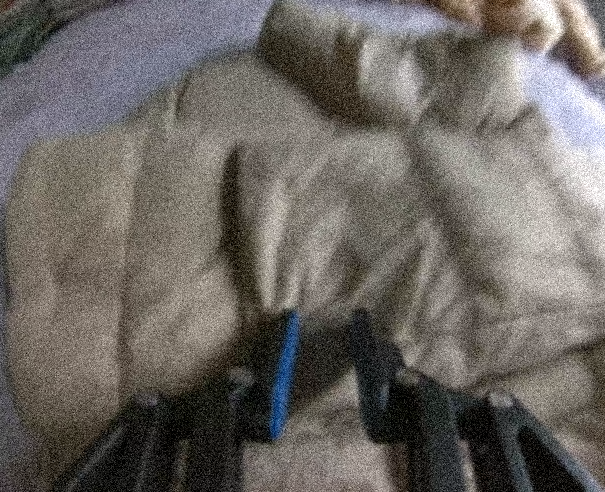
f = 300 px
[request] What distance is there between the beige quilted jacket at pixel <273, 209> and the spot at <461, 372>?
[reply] 0.110 m.
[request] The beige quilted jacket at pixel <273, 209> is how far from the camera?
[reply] 0.129 m.
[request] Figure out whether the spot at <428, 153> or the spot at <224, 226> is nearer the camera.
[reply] The spot at <224, 226>.
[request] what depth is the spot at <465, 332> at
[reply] 0.115 m.
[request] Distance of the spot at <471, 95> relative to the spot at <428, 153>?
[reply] 0.082 m.
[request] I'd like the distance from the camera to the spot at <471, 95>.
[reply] 0.175 m.
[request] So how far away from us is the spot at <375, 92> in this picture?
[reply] 0.161 m.
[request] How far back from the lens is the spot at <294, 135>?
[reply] 0.156 m.
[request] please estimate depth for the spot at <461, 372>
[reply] 0.113 m.
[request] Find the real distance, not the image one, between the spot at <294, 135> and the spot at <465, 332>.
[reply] 0.129 m.
